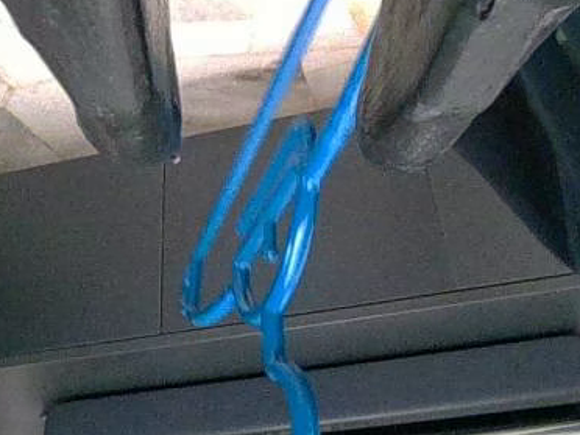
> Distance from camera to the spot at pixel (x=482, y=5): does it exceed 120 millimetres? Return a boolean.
false
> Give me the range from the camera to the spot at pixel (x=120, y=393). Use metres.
0.917 metres
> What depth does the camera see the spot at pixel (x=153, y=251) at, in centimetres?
85.3 centimetres
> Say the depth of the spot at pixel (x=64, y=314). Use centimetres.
83.3 centimetres
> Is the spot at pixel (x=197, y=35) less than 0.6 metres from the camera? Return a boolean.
false
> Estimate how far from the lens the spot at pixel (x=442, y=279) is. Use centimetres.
75.4 centimetres
